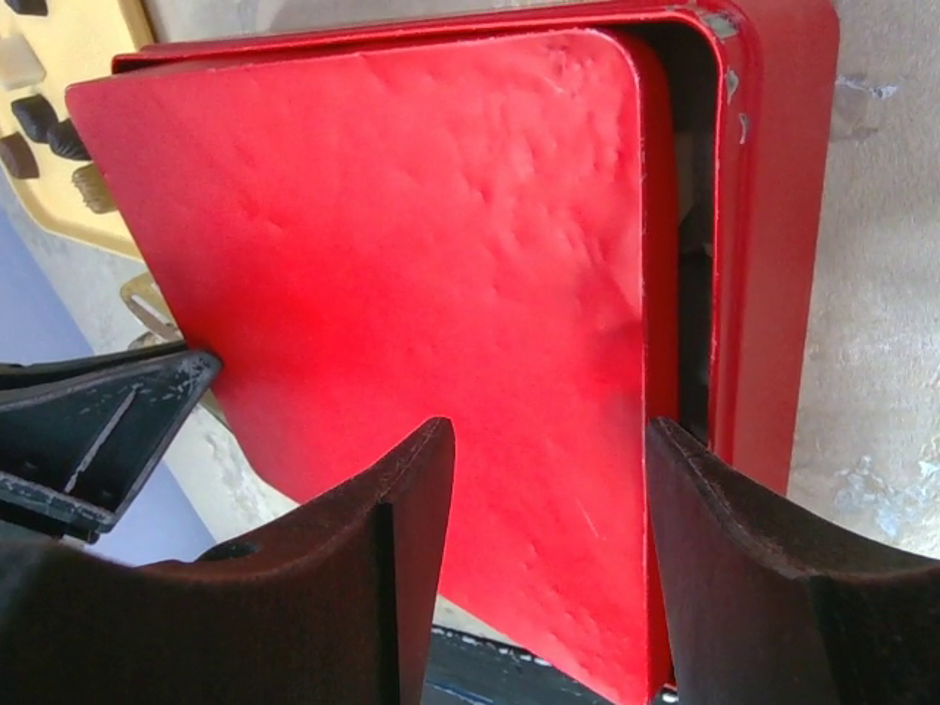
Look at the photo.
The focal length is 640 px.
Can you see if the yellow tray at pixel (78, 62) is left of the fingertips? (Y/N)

Y

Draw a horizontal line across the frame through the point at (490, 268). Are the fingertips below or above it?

below

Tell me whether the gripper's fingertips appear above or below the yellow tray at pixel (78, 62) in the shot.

below

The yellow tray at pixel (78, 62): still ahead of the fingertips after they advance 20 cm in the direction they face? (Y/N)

Y

